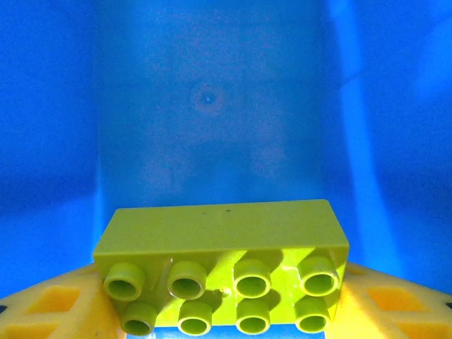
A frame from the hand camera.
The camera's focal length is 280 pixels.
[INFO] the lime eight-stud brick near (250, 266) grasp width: 0.04 m.
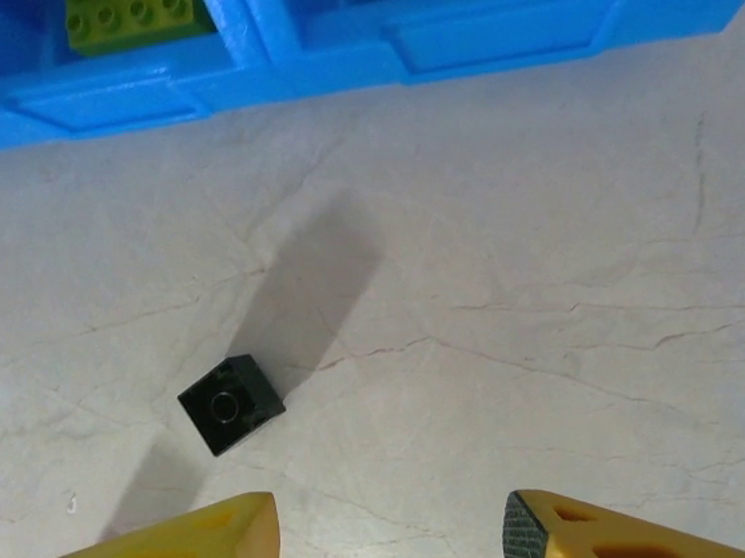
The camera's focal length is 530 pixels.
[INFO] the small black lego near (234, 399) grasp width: 0.04 m.
